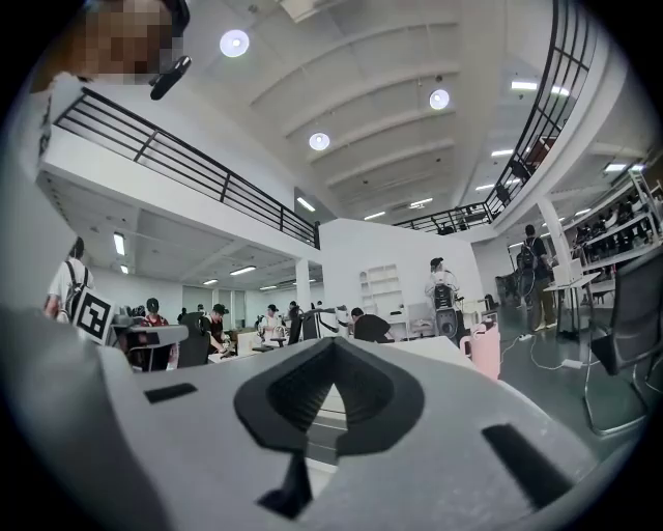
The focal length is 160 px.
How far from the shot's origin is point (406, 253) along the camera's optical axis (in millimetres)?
3561

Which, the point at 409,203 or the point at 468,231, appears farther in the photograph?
the point at 409,203

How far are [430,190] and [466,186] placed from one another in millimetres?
1902

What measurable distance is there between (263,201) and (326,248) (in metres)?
2.226

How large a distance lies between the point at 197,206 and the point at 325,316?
2.826 metres

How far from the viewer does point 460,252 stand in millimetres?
3053

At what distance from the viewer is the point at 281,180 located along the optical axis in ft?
13.544

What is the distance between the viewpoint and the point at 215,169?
227.0 centimetres

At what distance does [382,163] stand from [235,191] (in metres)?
5.156

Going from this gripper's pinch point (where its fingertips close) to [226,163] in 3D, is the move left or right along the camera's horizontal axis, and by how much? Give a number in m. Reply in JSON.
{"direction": "left", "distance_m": 2.137}

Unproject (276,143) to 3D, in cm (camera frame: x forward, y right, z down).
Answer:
(375.8, -161.7, -332.7)

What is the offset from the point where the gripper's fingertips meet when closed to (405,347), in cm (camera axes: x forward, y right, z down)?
(24.9, 19.9, 18.0)

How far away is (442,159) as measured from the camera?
488.3cm

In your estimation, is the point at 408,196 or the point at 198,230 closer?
the point at 198,230

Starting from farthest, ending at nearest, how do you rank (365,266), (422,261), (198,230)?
1. (365,266)
2. (422,261)
3. (198,230)

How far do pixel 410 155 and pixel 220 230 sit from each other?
20.989 feet

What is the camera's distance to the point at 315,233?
495.7 cm

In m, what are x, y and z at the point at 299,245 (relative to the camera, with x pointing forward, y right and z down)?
(3.827, -0.805, -0.346)

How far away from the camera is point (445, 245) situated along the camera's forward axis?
3231 mm

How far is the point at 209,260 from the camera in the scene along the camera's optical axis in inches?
134.97

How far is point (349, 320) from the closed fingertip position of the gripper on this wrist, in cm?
389.1

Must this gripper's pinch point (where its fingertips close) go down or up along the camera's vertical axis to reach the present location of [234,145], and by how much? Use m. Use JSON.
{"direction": "up", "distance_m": 2.599}

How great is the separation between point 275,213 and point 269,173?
116.0cm

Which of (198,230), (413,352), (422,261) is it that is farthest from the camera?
(422,261)

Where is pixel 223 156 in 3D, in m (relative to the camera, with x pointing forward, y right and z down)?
(2.442, -2.209, -2.089)

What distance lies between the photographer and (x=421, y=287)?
127.21 inches
